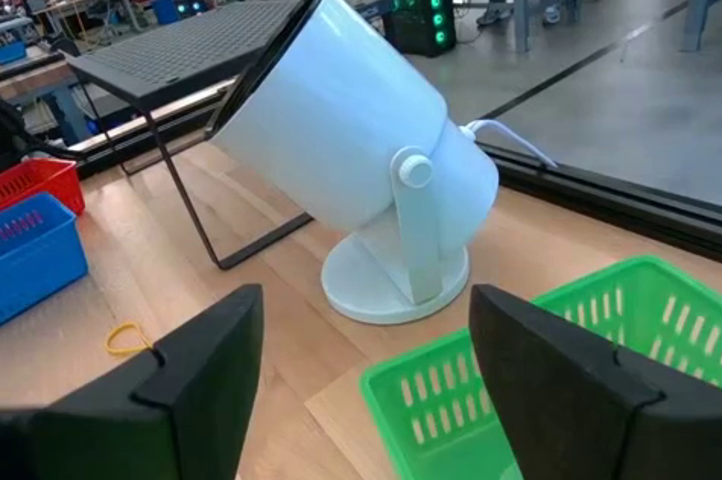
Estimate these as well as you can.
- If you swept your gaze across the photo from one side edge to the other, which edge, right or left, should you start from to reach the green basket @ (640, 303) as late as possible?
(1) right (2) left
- 2
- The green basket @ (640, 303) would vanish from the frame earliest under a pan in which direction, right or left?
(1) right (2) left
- 2
